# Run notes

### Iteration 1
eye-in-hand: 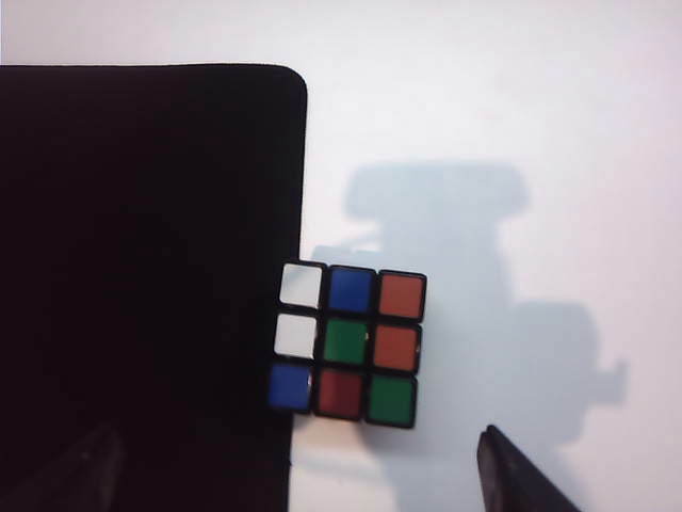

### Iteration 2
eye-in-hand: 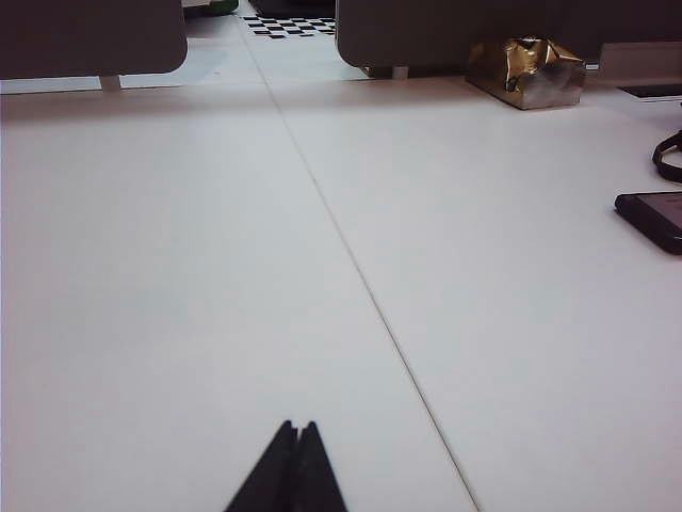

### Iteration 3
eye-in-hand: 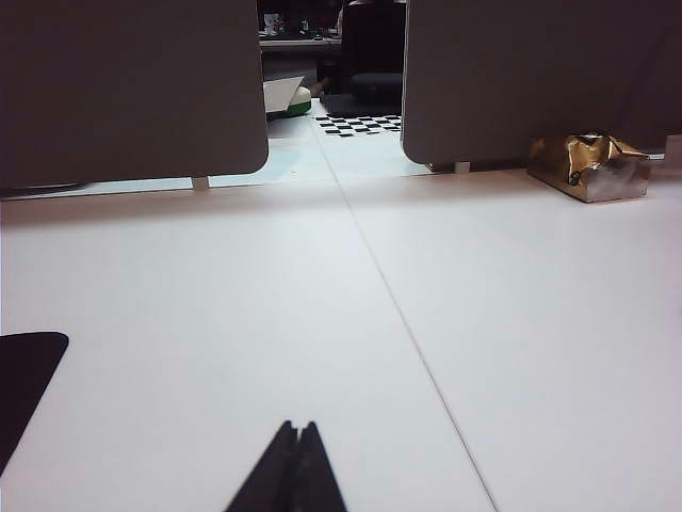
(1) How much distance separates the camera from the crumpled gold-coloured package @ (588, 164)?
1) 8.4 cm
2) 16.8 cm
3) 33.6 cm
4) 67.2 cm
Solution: 4)
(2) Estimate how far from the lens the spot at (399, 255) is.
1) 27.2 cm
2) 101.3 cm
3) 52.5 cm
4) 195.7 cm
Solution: 3)
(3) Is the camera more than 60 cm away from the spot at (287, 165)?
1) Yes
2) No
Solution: 1)
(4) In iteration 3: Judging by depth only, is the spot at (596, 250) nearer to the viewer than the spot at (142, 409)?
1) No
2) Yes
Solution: 1)
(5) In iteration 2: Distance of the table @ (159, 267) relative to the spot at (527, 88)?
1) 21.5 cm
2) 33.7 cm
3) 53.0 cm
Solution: 3)
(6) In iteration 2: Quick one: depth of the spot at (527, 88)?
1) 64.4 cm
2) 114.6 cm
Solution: 1)
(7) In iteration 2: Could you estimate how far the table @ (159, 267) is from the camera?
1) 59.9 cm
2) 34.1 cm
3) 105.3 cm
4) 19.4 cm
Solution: 2)
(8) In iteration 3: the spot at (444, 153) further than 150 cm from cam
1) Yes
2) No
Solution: 2)
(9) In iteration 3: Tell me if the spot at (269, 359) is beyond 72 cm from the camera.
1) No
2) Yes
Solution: 1)
